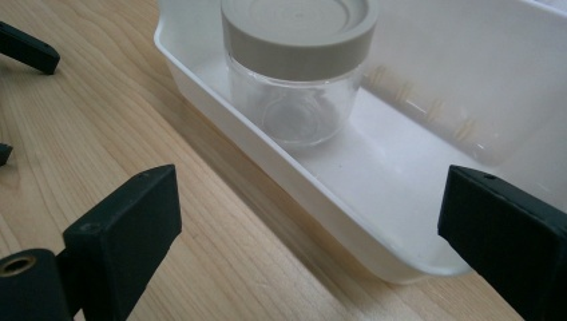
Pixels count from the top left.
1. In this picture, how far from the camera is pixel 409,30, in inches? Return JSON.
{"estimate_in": 7.9}
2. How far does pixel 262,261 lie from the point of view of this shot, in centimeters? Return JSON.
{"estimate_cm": 16.0}
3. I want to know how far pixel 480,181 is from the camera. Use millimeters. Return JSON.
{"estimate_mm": 76}
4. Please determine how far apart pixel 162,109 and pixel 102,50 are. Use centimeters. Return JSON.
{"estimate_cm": 10.4}
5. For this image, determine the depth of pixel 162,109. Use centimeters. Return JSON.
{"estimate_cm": 22.4}
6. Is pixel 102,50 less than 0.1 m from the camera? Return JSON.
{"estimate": false}
